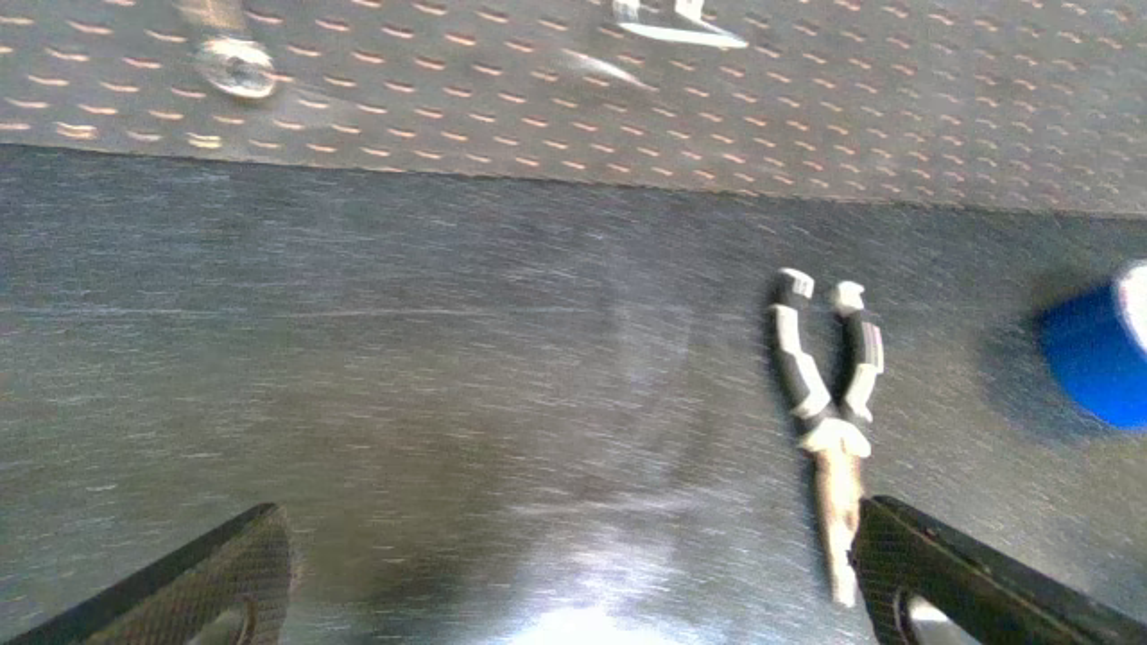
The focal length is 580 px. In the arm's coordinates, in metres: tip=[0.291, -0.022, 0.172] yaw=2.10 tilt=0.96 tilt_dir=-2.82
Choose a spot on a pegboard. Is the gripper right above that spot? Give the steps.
Pegboard: pixel (950, 101)
Where the gripper would land: (469, 579)
Offset right in the picture: about 0.224 m
Offset up in the picture: about 0.247 m
Picture right, in the arm's axes = (cos(yaw), sin(yaw)) = (cos(2.10), sin(2.10)) = (-0.505, 0.863)
Picture up, in the arm's axes = (-sin(yaw), cos(yaw)) = (-0.863, -0.505)
Move = offset right * picture right + offset up * picture up = 0.224 * (-0.505, 0.863) + 0.247 * (-0.863, -0.505) = (-0.326, 0.069) m
Target = tip + move = (0.291, -0.022) + (-0.326, 0.069) = (-0.035, 0.047) m
Distance to move = sqrt((-0.326)^2 + 0.069^2) = 0.333 m
Lined up (within 0.02 m)? 0.333 >= 0.02, so no
